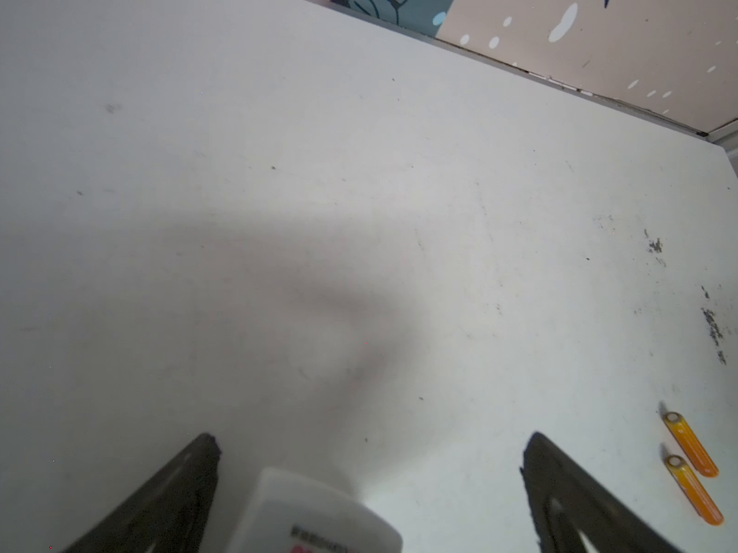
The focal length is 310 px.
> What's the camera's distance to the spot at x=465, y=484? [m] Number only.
0.135
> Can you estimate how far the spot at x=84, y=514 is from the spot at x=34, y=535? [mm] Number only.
10
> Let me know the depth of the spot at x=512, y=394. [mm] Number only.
160
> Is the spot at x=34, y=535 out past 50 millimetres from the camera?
yes
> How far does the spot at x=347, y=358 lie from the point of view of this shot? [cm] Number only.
12.7
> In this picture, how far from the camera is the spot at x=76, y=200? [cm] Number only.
10.1
